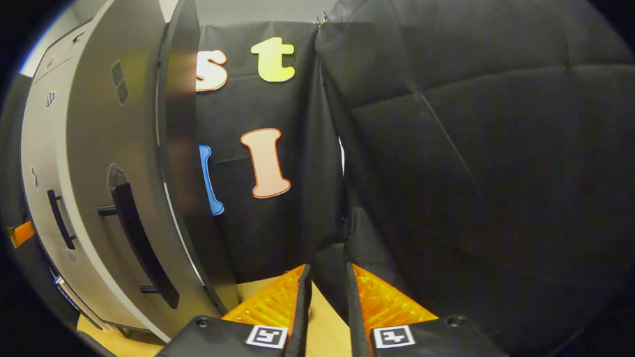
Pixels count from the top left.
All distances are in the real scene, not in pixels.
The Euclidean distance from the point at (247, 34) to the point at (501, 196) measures 111.7 cm.
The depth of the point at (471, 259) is 36.2 cm.
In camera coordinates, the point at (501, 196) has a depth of 27.9 cm.
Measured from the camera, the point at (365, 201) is 83.4 cm away.
